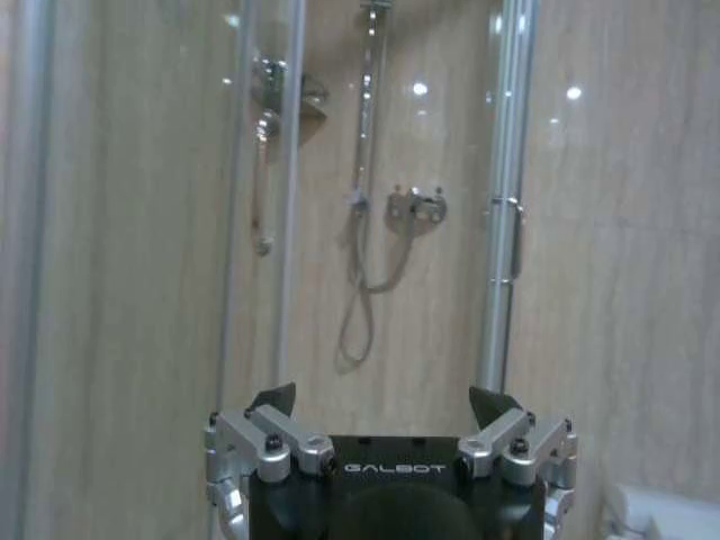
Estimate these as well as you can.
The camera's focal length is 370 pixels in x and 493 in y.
**Question:** How far is the spot at pixel (x=88, y=385) to the shower hose @ (x=362, y=282)?
**Answer:** ~81.1 centimetres.

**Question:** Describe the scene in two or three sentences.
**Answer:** A robot gripper points toward a glass-enclosed shower with beige, stone-look walls. Chrome fittings and a looping hose hang on the wall inside, with light reflections around them. Part of a white object shows in the lower right corner.

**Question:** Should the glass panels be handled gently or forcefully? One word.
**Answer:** Gently

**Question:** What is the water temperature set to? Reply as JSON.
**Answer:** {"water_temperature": null, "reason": "can't be told from the photo"}

**Question:** Looking at this photo, what's the depth of the shower hose @ (x=362, y=282)?
**Answer:** ~130.2 centimetres.

**Question:** Is the distance from the camera to the spot at pixel (x=583, y=108) greater than the distance to the spot at pixel (x=140, y=444)?
**Answer:** Yes.

